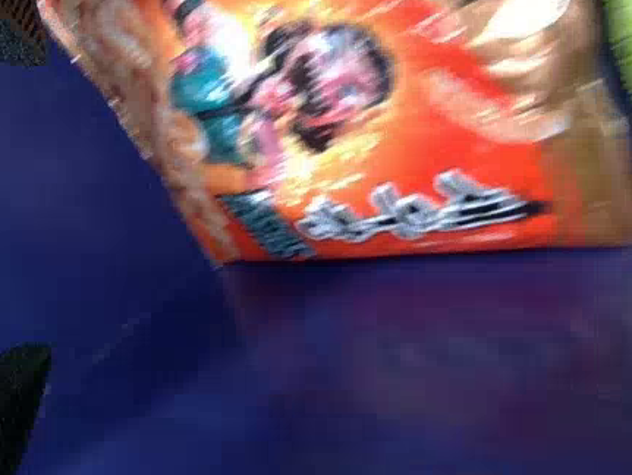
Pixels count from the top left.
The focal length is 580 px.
How far away from the viewer does the orange snack bag at pixel (x=387, y=103) sit? Roughly is fine.

Around 21 cm.

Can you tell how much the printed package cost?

No, the photo doesn't show a price, so I can't tell what it cost.

Measure how far point (x=427, y=313) and point (x=151, y=249) are from each other. Roughly is fine.

Around 16 cm.

I want to know how far the orange snack bag at pixel (x=387, y=103) is from point (x=357, y=298). Roughly is fine.

Around 9 cm.

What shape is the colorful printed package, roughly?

Roughly rectangular

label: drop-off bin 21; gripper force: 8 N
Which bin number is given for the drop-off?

The drop-off bin is number 21.

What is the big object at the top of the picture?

It looks like an orange-red printed snack package with a cartoon-like figure on it.

